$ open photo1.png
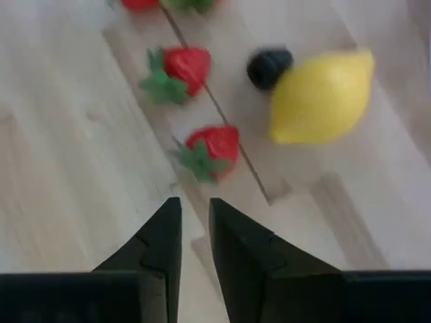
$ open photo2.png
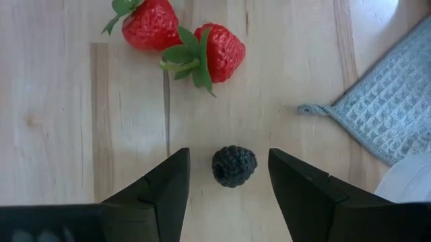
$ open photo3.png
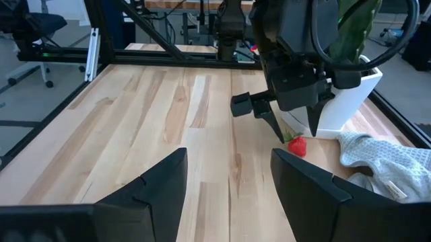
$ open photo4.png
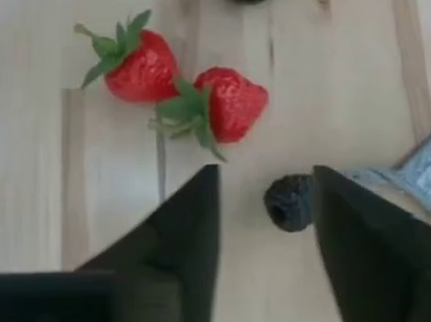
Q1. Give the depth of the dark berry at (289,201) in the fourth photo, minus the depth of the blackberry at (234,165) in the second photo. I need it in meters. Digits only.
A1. 0.06

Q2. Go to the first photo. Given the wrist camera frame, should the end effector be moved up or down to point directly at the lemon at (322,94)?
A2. up

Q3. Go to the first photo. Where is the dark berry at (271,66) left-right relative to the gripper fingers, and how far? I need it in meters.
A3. right: 0.04

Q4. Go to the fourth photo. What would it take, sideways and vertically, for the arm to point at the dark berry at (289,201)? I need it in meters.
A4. right: 0.01, down: 0.04

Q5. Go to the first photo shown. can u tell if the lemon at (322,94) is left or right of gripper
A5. right

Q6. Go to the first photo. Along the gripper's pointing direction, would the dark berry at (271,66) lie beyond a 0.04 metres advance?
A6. yes

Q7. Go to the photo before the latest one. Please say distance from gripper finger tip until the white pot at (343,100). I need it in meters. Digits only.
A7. 0.32

